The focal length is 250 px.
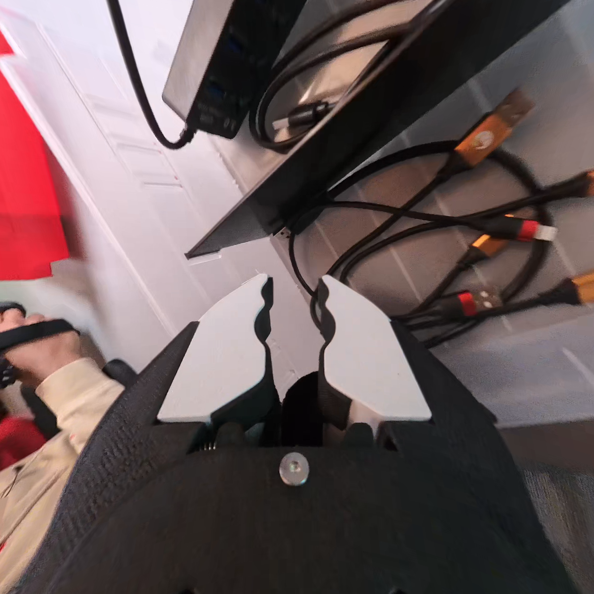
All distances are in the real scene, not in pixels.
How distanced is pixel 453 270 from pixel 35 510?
710 millimetres

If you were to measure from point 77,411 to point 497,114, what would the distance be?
1.624 ft

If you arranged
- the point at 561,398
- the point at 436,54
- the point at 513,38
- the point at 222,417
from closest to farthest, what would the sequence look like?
the point at 222,417
the point at 436,54
the point at 513,38
the point at 561,398

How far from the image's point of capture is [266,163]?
180mm

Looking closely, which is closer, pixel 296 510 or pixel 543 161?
pixel 296 510

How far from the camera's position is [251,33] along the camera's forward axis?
5.03 inches

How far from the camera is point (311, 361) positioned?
19.6cm

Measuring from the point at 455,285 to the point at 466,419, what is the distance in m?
0.111

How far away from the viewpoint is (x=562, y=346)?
5.41 inches

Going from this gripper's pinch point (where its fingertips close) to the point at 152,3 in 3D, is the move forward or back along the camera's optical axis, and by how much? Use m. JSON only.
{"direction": "forward", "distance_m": 0.035}

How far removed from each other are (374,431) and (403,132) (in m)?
0.151

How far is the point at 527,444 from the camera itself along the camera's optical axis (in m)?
0.162

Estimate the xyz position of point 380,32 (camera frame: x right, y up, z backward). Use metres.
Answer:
(0.038, 0.120, -0.113)

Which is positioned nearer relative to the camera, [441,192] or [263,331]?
[263,331]

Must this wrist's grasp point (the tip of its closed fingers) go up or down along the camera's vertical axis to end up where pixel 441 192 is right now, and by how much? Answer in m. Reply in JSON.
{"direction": "up", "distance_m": 0.049}

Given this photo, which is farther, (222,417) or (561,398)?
(561,398)

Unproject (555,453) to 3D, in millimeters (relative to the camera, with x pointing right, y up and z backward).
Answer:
(162, -98, -156)

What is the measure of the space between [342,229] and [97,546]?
16.8cm

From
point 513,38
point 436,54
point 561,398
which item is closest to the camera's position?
point 436,54

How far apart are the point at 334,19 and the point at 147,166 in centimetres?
12.3

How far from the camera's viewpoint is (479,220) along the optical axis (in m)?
0.128

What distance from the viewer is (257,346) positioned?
83 millimetres

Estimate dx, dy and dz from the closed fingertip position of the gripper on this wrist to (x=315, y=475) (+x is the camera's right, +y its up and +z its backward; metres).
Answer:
(0.004, -0.045, 0.095)

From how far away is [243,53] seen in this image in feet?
0.436

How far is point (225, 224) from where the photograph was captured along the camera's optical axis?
0.395 feet

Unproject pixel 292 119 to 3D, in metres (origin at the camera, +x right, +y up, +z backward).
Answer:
(-0.003, 0.108, -0.151)

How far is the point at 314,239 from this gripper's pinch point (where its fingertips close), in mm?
51
